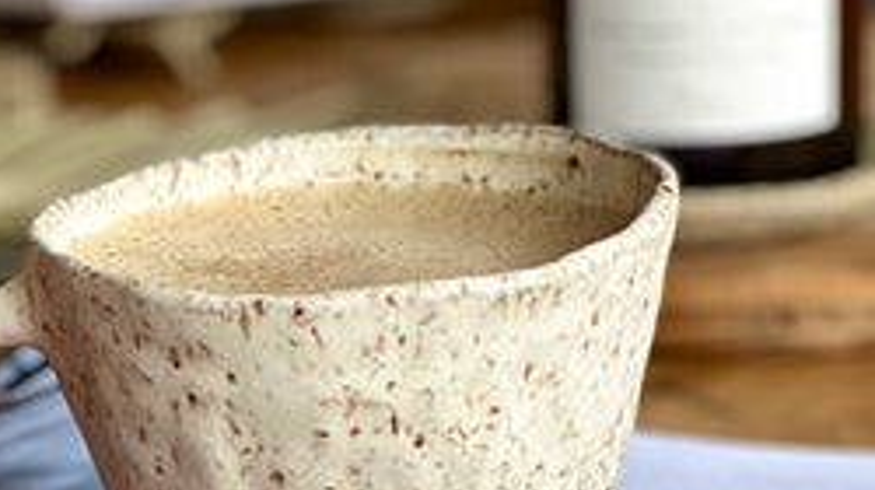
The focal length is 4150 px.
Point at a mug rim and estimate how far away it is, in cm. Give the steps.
Position in the image: (355, 138)
Edges: (33, 222), (677, 180)
Span in the image = √((677 - 33)² + (222 - 180)²) = 645 px
Physical span ≈ 9.3 cm
Depth = focal length × physical span / span in the image = 4150 × 9.3 / 645 = 59.8 cm
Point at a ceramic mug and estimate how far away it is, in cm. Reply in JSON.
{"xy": [320, 414], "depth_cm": 55.4}
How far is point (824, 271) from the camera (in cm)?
75.2
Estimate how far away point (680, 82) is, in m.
0.737
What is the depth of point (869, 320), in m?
0.752
